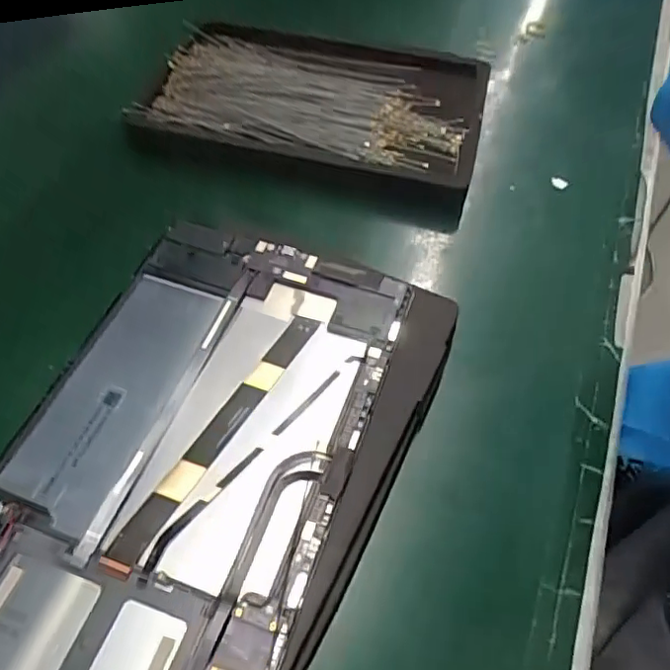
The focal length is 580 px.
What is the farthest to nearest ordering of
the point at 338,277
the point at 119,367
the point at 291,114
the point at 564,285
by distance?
the point at 564,285, the point at 291,114, the point at 338,277, the point at 119,367

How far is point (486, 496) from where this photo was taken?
0.962 ft

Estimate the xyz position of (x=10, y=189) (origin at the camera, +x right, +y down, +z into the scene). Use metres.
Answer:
(-0.302, -0.136, 0.542)

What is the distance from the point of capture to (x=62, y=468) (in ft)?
0.862

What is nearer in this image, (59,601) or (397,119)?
(59,601)

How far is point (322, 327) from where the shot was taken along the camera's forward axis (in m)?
0.309

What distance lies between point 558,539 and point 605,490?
0.035 m

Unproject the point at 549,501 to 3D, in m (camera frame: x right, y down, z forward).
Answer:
(0.106, 0.082, 0.288)

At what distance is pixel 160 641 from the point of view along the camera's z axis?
0.224m

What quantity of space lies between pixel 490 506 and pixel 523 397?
0.067m

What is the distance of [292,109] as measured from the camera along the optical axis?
16.38 inches

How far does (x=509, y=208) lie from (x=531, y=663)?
0.281m

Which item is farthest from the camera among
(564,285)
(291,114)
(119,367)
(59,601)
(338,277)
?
(564,285)

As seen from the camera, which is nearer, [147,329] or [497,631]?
[497,631]

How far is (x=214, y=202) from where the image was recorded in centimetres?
44.0

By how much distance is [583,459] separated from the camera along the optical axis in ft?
0.978

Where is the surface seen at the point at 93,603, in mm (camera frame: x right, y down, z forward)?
(-96, 106, 231)

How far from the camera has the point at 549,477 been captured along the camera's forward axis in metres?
0.294

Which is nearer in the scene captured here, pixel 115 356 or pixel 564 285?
pixel 115 356

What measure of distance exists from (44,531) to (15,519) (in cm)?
1.4

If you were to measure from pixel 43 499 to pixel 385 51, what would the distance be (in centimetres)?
40.6

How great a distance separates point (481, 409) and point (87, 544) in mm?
204

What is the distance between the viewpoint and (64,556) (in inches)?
9.43
